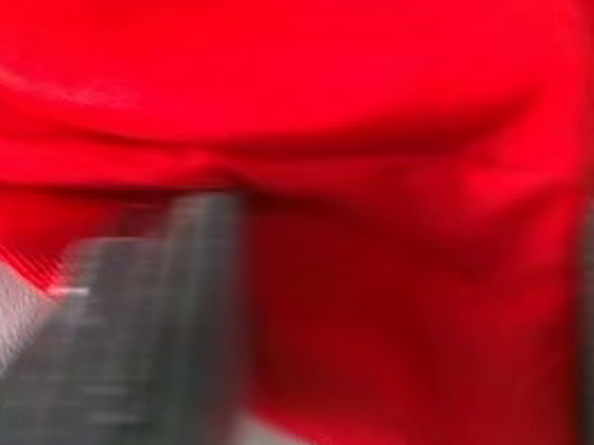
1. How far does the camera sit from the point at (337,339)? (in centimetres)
8.8 cm
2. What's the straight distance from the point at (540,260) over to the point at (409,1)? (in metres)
0.029 m
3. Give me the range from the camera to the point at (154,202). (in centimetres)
9.1 cm
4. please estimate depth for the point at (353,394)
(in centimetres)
8.7 cm
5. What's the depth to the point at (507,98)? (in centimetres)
8.6 cm
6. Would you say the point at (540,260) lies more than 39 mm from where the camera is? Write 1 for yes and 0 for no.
1
